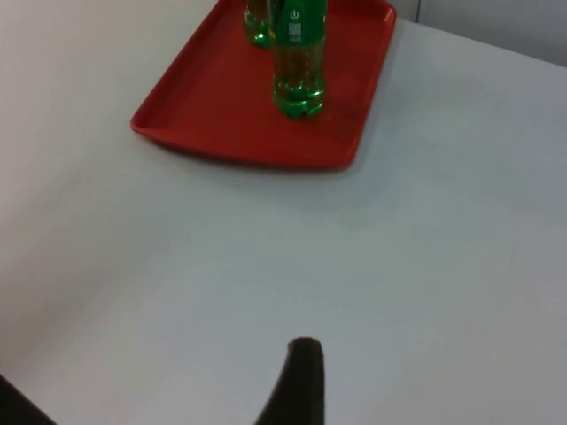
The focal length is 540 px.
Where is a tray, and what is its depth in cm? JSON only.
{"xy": [209, 108], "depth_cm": 65.0}
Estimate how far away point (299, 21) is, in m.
0.54
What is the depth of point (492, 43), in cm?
73.9
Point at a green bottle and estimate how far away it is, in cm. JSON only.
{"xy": [298, 31], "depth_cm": 54.6}
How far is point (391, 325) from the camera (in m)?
0.44
